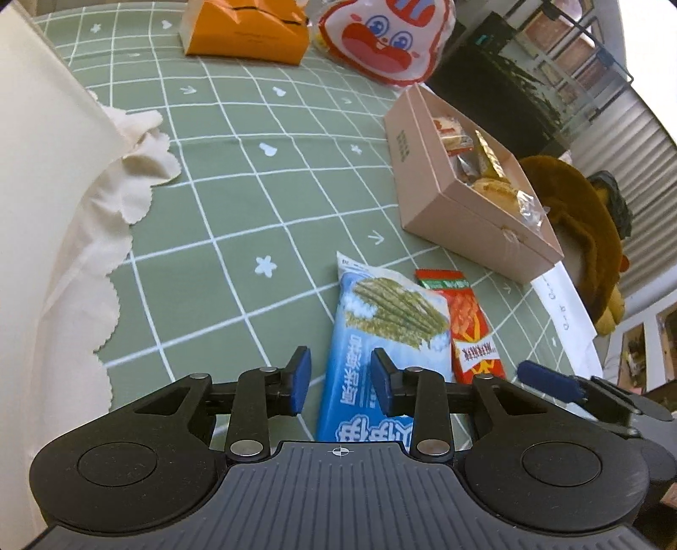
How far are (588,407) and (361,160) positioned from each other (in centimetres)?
30.0

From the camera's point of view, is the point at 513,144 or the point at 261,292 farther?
the point at 513,144

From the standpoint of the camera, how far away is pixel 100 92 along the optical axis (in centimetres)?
18.0

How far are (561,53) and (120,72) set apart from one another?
3730mm

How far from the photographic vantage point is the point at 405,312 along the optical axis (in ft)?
0.643

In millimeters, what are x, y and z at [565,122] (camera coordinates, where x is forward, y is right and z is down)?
(1483, 1481, -1027)

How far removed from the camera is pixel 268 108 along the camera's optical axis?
27.1cm

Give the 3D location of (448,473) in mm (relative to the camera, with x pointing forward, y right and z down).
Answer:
(51, 21, 38)

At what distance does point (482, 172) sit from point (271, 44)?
0.308 meters

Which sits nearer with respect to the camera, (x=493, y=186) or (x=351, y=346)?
(x=351, y=346)

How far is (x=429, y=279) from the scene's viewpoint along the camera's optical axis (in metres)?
0.248

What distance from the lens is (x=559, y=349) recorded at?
33.3 cm

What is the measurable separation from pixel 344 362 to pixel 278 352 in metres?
0.037

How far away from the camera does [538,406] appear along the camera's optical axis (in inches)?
2.71

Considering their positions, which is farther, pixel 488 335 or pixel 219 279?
pixel 488 335

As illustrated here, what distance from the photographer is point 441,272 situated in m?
0.263

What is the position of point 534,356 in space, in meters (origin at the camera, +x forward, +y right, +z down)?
(0.287, 0.210, 0.082)

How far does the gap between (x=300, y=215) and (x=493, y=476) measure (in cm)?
20.3

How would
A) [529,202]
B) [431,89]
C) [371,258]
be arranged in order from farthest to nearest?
[431,89], [529,202], [371,258]

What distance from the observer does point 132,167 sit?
165 mm

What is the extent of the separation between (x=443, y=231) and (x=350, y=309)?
141 mm

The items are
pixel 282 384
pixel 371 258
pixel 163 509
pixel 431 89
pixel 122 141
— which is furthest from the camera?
pixel 431 89

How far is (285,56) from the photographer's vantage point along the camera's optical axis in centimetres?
32.3
